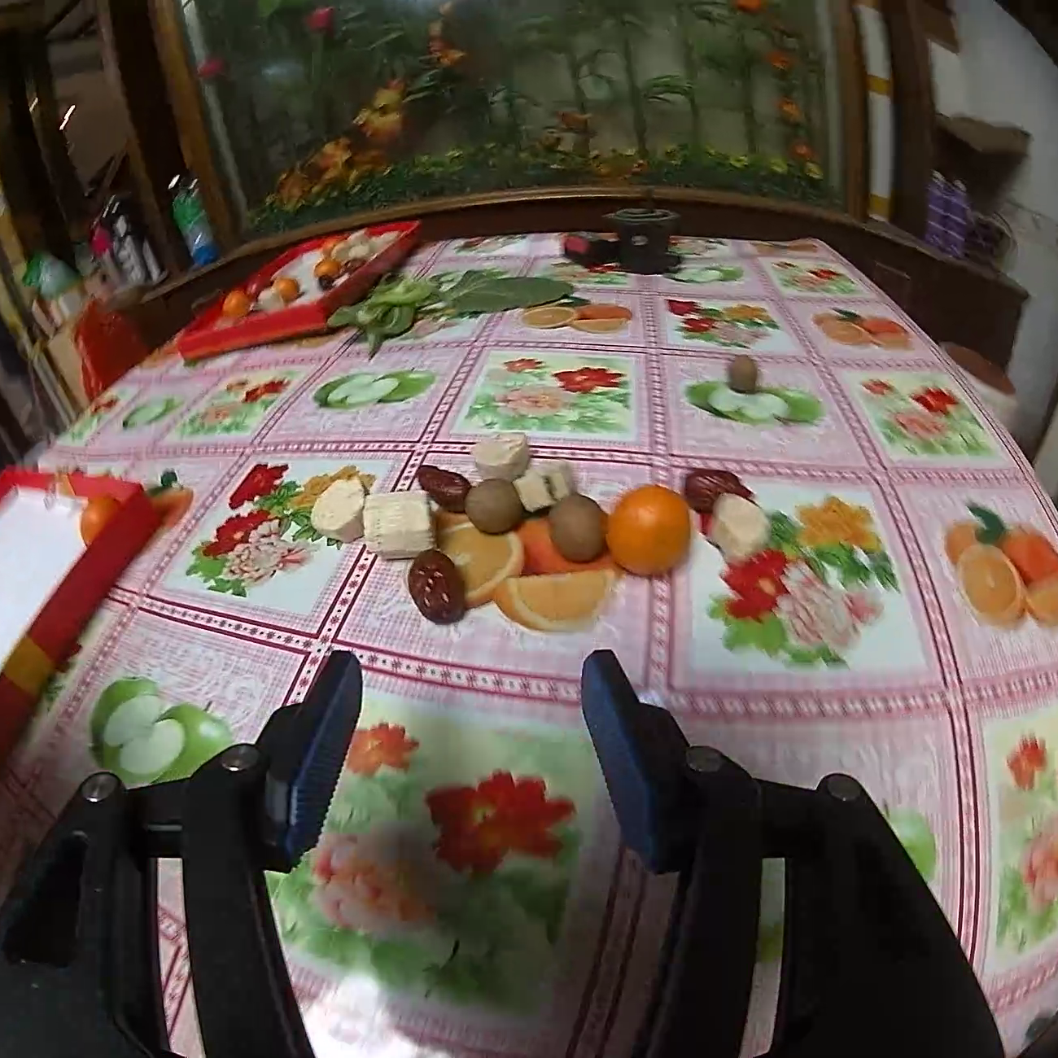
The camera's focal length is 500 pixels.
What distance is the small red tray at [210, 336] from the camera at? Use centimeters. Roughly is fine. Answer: 40
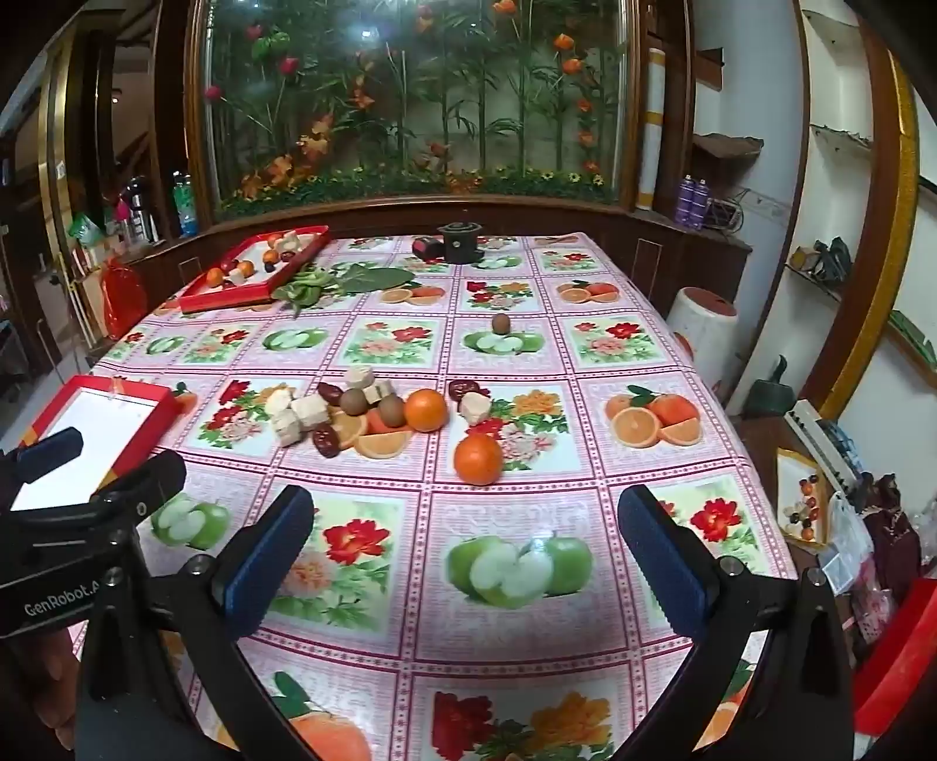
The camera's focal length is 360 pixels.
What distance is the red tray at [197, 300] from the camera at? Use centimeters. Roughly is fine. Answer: 42
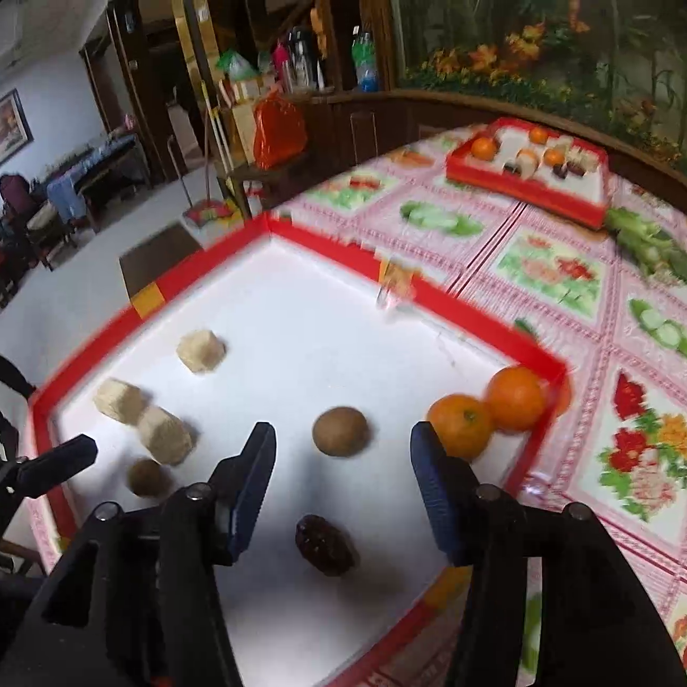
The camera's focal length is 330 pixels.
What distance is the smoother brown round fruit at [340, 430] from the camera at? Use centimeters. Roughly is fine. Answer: 13
